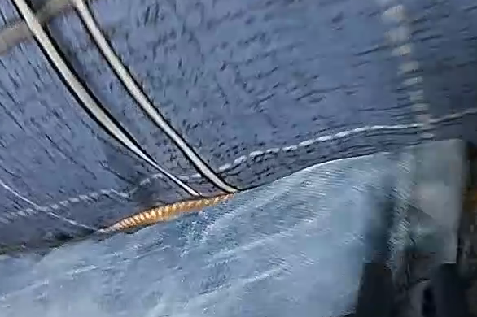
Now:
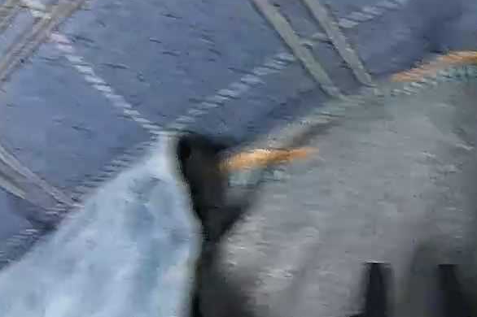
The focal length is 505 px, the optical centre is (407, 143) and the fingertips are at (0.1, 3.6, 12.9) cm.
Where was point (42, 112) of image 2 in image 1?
[248, 35]
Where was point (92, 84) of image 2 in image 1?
[379, 21]
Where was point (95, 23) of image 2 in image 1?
out of view
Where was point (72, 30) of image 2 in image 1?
out of view
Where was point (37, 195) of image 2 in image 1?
[159, 153]
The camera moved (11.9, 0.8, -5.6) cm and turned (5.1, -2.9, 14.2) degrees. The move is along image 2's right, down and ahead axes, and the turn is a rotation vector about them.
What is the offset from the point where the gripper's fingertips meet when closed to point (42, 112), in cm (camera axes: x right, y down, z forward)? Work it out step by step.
Same point in image 1: (248, 35)
Lens distortion: too large to triangulate
Depth by eye: about 17.3 cm
Right of the camera: about -15.5 cm
Down from the camera: about -1.3 cm
Offset = (right, down, depth) - fingertips = (-15.5, -1.3, 17.3) - (0.1, 3.6, 12.9) = (-15.6, -4.9, 4.4) cm
Between the fingers? no
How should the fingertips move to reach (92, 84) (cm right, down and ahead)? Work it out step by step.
Same point in image 1: (379, 21)
Lens distortion: too large to triangulate
Depth by eye: about 17.3 cm
Right of the camera: about -12.7 cm
Down from the camera: about -2.4 cm
Offset = (right, down, depth) - fingertips = (-12.7, -2.4, 17.3) - (0.1, 3.6, 12.9) = (-12.8, -6.0, 4.4) cm
Between the fingers? no
